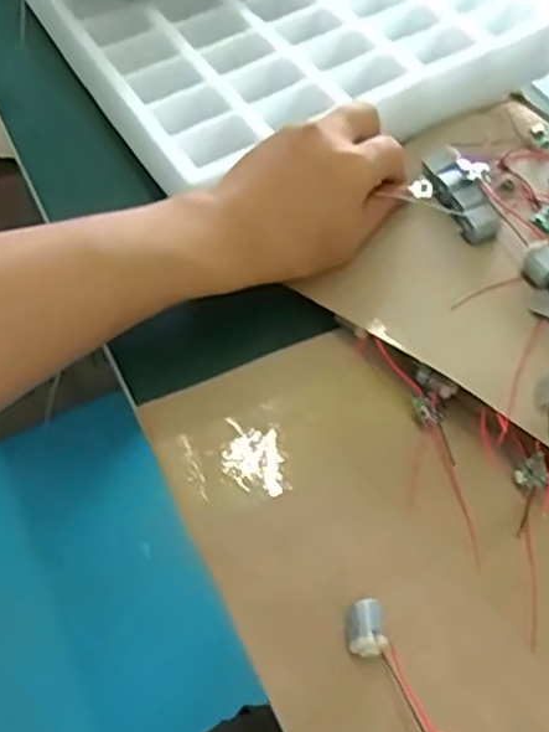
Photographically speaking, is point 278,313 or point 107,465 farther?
point 107,465

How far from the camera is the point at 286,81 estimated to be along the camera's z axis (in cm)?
51.3

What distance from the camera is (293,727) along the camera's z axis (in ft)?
1.048

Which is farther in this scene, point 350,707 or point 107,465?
point 107,465

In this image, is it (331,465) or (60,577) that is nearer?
(331,465)

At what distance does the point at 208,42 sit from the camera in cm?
55.4

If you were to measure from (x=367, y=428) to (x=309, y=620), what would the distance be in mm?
116

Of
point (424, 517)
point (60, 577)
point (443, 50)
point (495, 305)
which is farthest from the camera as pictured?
point (60, 577)

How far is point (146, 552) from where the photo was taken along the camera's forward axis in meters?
1.148

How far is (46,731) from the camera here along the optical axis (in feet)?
3.328

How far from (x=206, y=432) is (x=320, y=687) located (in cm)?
15.3

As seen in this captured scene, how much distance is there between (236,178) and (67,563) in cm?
88.0

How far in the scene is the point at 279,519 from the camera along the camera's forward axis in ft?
1.238

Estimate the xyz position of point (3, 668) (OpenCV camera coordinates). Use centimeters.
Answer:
(-41.2, 45.8, 106.0)

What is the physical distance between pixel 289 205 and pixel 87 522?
0.896 meters

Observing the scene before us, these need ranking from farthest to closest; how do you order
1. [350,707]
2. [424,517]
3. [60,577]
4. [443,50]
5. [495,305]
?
[60,577] > [443,50] > [495,305] > [424,517] > [350,707]

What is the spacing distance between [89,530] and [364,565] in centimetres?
89.1

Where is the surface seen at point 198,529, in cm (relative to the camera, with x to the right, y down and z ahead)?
(-4.0, 8.7, 37.6)

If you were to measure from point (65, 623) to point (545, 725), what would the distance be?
3.046 feet

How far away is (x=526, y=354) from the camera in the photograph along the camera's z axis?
15.66 inches

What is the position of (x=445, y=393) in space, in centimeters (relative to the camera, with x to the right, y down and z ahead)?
(9.9, 1.6, 41.2)

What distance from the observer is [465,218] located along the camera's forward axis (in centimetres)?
44.7

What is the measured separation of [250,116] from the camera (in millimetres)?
500
